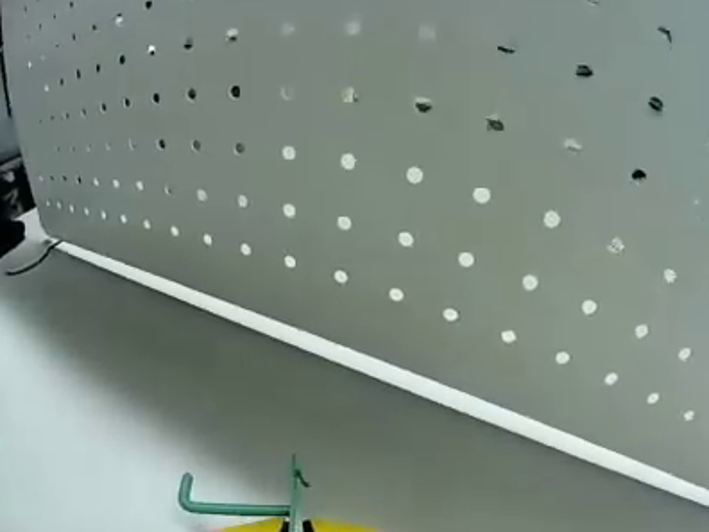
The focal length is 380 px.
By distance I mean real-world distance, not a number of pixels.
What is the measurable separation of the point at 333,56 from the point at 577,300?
122mm

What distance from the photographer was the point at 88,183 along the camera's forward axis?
0.699ft

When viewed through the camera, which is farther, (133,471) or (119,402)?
(119,402)

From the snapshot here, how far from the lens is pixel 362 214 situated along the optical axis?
0.487ft

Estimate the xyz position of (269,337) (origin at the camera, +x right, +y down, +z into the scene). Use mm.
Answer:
(-46, 39, 201)

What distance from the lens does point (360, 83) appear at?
124 millimetres

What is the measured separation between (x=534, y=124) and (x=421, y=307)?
3.40 inches

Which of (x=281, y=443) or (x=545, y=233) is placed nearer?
(x=545, y=233)

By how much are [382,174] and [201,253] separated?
11.4 centimetres

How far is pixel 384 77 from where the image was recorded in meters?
0.120

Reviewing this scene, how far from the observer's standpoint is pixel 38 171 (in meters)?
0.237

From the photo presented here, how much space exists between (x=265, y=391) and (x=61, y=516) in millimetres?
113

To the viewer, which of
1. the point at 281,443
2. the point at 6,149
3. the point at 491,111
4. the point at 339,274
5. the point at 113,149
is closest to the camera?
the point at 491,111

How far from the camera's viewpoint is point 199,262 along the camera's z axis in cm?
20.2

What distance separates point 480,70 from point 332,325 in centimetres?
13.1

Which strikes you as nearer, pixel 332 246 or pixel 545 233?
pixel 545 233

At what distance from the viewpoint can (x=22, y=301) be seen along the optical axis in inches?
8.30

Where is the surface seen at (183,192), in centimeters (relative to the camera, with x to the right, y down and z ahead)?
(-8.7, -4.1, 18.2)

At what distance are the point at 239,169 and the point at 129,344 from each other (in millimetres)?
118

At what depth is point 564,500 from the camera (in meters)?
0.128

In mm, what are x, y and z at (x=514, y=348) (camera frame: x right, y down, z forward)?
(67, 31, 145)

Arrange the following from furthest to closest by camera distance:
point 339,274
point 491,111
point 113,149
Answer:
point 113,149 → point 339,274 → point 491,111

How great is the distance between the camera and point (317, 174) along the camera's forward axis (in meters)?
0.148
